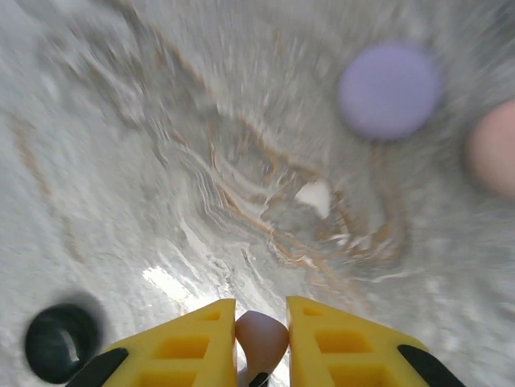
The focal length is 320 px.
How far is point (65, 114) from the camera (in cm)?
21.9
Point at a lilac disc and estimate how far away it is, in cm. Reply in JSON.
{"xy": [390, 88], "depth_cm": 15.6}
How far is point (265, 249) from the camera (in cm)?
18.6
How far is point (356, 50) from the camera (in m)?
0.178
